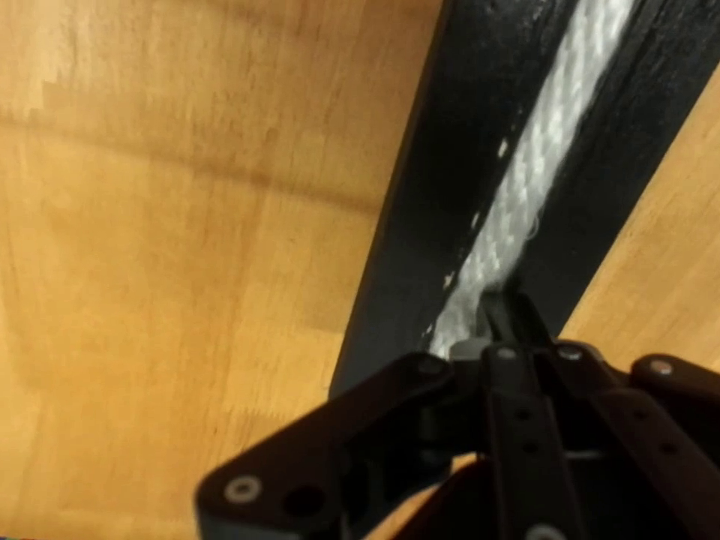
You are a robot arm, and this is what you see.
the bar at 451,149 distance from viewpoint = 13.8 cm
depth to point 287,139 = 19.9 cm
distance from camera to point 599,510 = 8.0 cm
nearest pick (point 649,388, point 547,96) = point 649,388
